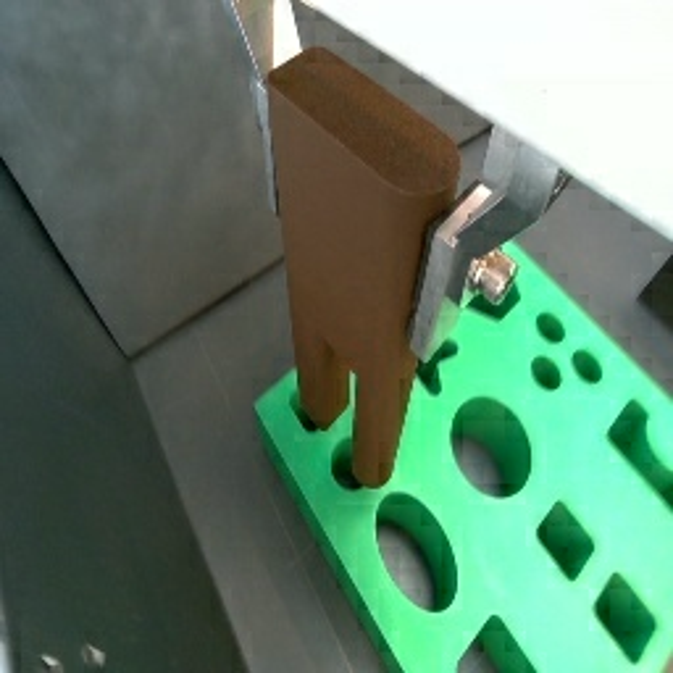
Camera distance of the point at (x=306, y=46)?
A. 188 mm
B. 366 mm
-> B
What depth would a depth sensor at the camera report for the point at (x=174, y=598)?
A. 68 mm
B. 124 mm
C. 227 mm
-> C
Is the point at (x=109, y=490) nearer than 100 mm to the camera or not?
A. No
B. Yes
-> A
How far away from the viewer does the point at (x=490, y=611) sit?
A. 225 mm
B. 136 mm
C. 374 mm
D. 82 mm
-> A
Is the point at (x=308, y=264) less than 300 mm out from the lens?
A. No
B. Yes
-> B
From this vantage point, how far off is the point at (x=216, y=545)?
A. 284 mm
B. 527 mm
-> A
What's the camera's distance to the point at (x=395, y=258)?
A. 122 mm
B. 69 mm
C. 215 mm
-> A
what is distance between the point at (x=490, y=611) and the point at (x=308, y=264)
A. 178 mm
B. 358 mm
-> A
